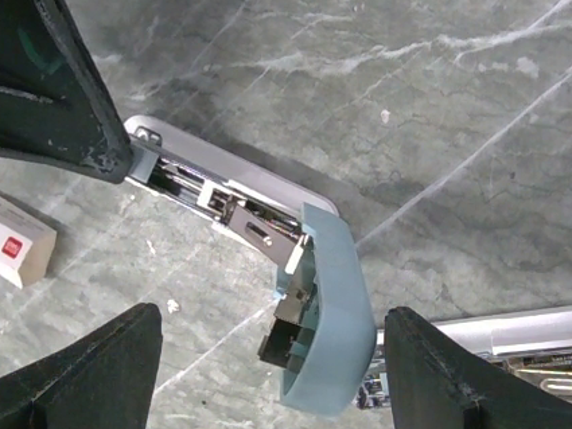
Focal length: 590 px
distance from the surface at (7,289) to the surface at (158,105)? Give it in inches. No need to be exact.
5 in
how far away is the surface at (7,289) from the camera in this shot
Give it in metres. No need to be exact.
0.31 m
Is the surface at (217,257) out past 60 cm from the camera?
no
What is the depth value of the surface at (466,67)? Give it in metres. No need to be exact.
0.22 m
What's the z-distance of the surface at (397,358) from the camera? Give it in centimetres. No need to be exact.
13 cm
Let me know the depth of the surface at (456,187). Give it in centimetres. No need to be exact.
23 cm
